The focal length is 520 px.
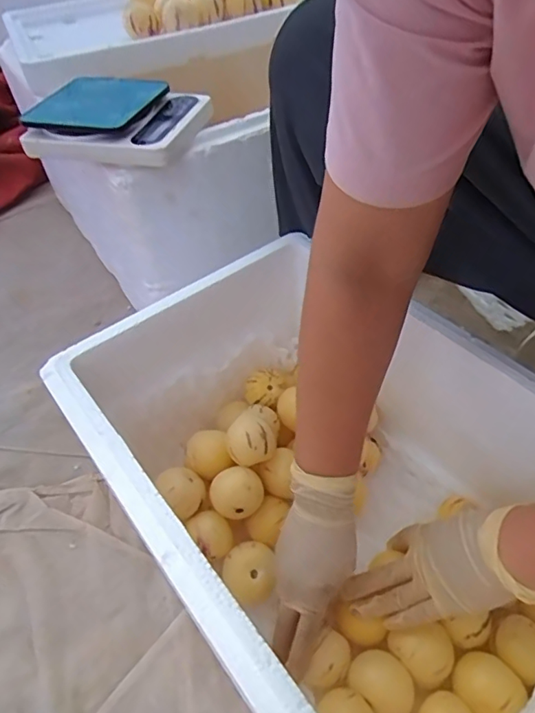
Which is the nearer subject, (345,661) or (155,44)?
(345,661)

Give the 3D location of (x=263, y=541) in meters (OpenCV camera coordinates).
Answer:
(-0.004, 0.177, 0.495)

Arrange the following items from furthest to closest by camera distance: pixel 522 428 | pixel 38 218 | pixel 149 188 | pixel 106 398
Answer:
pixel 38 218
pixel 149 188
pixel 106 398
pixel 522 428

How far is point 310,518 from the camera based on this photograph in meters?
0.42

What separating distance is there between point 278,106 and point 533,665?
1.641 feet

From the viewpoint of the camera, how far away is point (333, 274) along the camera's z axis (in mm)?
351

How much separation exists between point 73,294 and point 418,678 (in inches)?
29.72

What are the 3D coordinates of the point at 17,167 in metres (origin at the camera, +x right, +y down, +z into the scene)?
(-0.534, -0.405, 1.107)

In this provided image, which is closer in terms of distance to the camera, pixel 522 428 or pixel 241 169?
pixel 522 428

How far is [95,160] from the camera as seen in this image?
54.6cm

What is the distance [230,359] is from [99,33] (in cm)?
74.8

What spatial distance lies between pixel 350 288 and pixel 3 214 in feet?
3.23

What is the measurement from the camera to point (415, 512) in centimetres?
55.1

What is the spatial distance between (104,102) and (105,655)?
56.9 centimetres

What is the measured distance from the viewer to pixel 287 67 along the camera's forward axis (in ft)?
1.44

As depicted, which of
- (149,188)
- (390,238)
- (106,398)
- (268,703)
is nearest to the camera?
(268,703)

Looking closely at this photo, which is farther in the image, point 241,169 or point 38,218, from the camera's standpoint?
point 38,218

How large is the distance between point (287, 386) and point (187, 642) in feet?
0.90

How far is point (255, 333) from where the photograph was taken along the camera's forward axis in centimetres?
56.1

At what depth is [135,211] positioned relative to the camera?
556 mm

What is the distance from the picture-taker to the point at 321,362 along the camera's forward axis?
0.38 metres

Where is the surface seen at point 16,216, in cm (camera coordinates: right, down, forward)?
(-52.6, -29.5, 108.7)

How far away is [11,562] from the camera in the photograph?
1.863 ft
